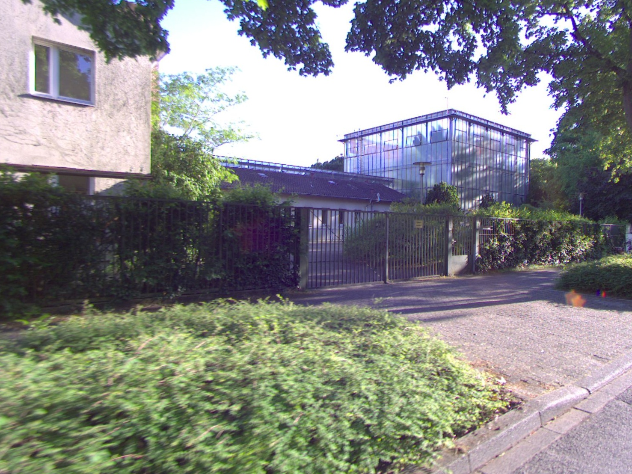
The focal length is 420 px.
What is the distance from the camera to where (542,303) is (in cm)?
779

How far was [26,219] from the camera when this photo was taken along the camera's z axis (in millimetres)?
6051

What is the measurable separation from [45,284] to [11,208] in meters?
1.22

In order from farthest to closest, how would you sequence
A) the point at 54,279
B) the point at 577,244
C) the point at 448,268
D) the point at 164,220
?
the point at 577,244, the point at 448,268, the point at 164,220, the point at 54,279

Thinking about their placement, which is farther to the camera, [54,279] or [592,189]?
[592,189]

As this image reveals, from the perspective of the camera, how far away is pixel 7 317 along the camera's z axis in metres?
5.81

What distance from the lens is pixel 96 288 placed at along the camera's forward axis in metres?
6.53

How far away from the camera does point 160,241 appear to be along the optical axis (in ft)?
23.1

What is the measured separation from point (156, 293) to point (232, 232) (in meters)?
1.64

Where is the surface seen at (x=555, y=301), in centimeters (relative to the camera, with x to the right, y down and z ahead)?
(470, 121, 806)

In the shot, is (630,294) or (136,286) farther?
(630,294)

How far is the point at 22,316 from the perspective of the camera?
227 inches

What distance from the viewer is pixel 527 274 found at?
489 inches

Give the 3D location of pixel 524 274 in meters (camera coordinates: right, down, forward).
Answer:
(6.28, 1.08, 12.40)

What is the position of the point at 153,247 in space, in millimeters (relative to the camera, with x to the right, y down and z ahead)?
(-2609, 159, 7052)

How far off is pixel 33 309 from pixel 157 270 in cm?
169

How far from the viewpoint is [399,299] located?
7991 mm

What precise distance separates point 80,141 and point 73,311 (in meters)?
6.41

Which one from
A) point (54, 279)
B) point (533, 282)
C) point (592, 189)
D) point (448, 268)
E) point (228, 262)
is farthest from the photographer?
point (592, 189)

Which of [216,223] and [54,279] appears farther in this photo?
[216,223]

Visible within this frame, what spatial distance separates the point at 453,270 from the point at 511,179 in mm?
36918

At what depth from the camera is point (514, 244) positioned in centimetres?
1397

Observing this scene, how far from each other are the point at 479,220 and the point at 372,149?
1317 inches
